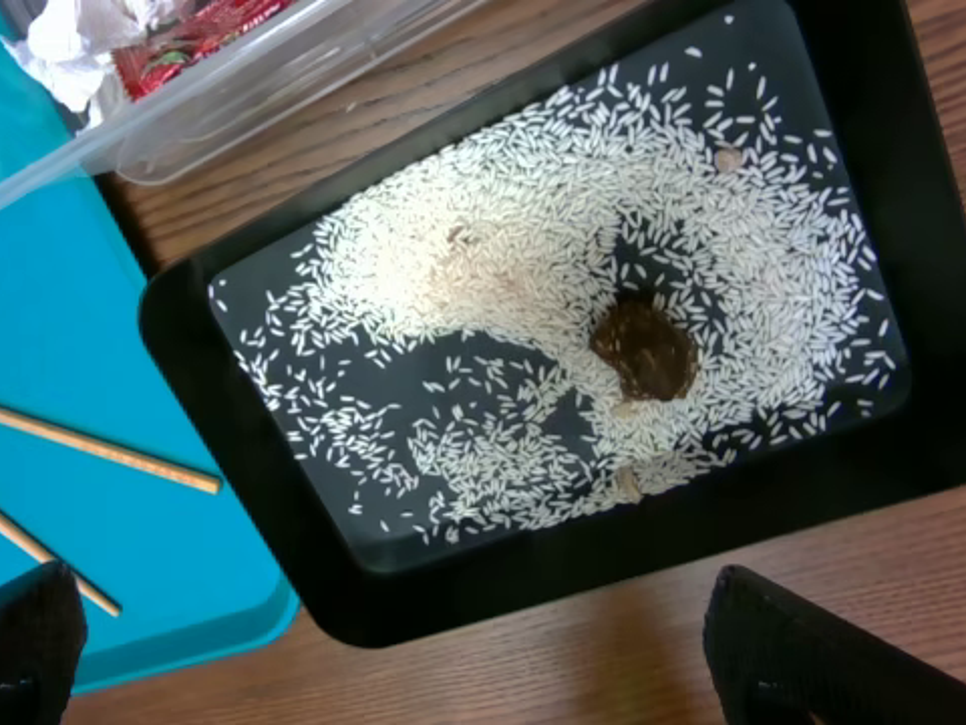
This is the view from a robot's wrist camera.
The lateral offset of the black tray located at (916,452) from the gripper fingertips is 199 millimeters to the right.
The z-distance from the camera to the black tray located at (916,452) is 246 millimeters.
